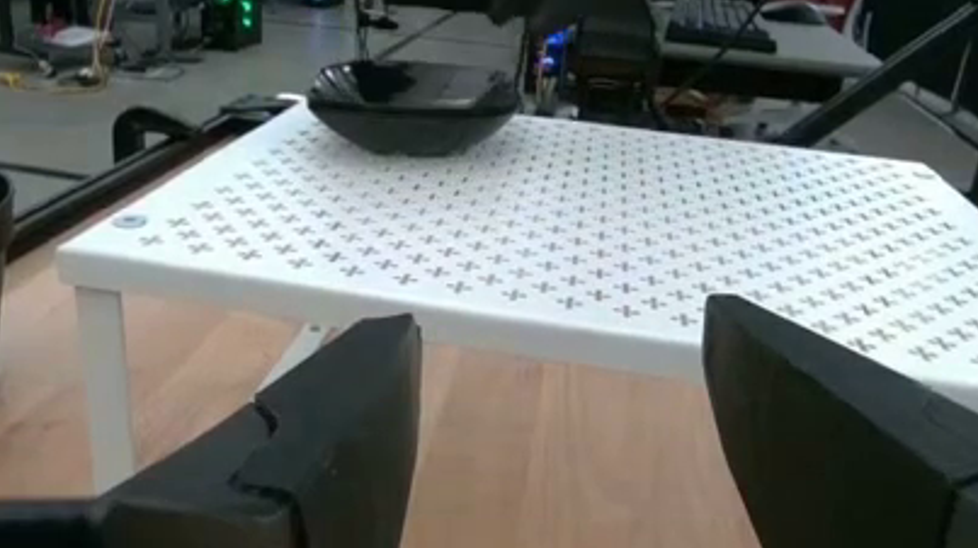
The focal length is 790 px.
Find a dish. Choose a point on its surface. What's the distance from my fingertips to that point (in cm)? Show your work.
Where the fingertips would meet: at (555, 325), depth ≈ 11.0 cm
Dish: at (413, 107), depth ≈ 33.4 cm
Forward = object depth - fingertip depth = 33.4 - 11.0 = 22.4 cm
Right of the fingertips ≈ -3.9 cm
Down from the fingertips ≈ -5.3 cm
Distance = sqrt(forward^2 + right^2 + down^2) = sqrt(22.4^2 + (-3.9)^2 + (-5.3)^2) = 23.3 cm
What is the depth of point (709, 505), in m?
0.350
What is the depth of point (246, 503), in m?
0.057
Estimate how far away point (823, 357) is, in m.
0.084
